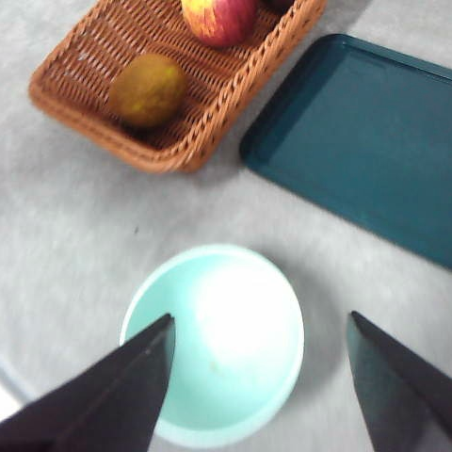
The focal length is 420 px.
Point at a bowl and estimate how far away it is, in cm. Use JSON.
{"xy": [234, 308], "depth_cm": 32.6}
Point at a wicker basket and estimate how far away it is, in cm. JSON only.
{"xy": [119, 30], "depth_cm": 42.2}
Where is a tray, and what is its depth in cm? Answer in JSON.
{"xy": [428, 154], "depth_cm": 33.8}
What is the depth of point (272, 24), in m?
0.41
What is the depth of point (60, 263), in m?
0.38
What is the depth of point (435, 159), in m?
0.34
